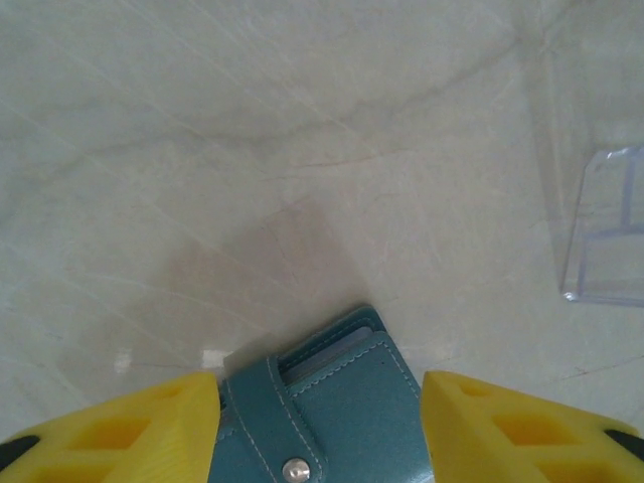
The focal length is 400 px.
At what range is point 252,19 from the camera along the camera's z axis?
119mm

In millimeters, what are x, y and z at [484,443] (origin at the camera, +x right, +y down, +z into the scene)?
(26, 31, 61)

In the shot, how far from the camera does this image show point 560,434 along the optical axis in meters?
0.07

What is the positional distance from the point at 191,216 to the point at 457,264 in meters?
0.10

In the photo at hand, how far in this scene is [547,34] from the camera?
13.8 centimetres

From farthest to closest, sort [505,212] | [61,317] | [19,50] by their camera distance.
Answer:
[505,212], [61,317], [19,50]

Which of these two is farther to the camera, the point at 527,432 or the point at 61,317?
the point at 61,317

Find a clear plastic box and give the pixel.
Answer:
(609, 231)

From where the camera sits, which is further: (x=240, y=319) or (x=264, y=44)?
(x=240, y=319)

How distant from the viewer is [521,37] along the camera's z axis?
13.6 centimetres

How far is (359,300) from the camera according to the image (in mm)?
153

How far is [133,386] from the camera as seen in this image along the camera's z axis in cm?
14.5

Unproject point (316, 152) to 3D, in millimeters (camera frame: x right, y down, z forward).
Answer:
(0, -31, 134)

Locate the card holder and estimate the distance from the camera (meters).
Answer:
[337, 413], 0.140 meters

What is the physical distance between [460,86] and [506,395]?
4.15 inches

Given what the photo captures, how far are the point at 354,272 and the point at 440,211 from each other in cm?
4.0

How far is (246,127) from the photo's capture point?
0.13m

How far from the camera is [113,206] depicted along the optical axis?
12.6 centimetres

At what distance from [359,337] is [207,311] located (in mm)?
56
